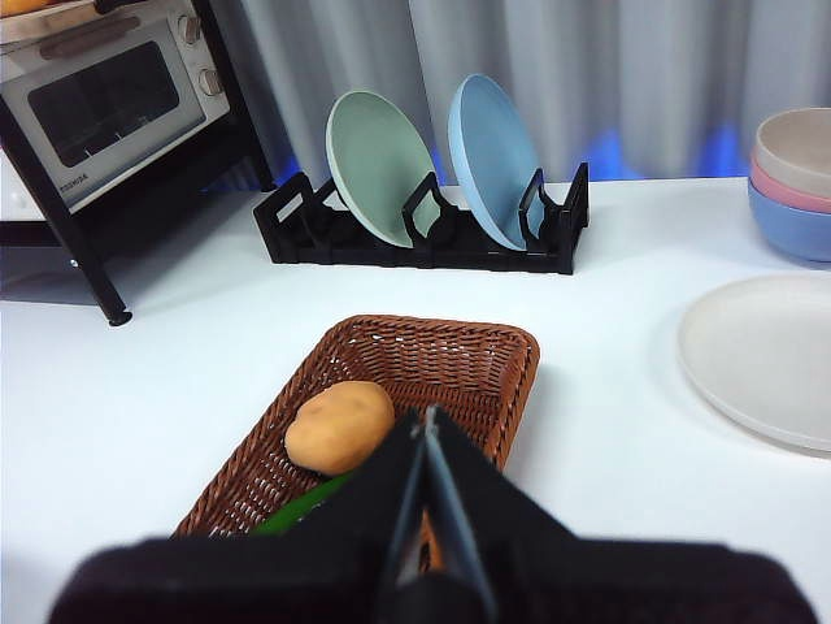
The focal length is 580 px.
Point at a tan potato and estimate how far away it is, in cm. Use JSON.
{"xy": [344, 421], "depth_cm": 41.8}
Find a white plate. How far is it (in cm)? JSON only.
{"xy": [755, 338], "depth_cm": 50.1}
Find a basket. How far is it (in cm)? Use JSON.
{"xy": [474, 369], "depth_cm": 49.4}
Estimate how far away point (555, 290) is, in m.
0.614
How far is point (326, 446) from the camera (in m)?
0.409
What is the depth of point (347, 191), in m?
0.625
